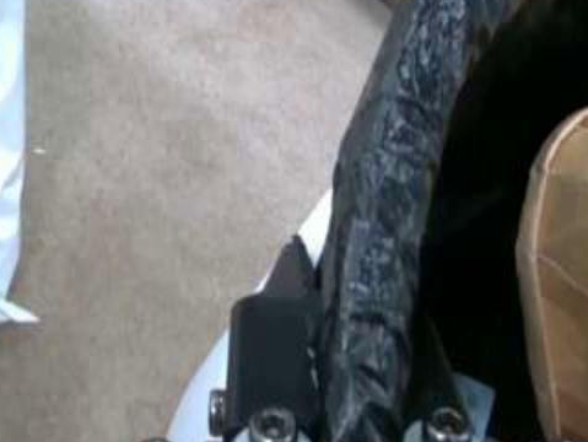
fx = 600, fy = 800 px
Judge whether the spot at pixel (222, 140) lies more than 200 cm away from the camera. Answer: no
How far back from the lens is the spot at pixel (162, 63)? I need it in cm. Answer: 104.0
Compute the depth of the spot at pixel (42, 252) in camera coordinates. I need it in cm. Answer: 68.8
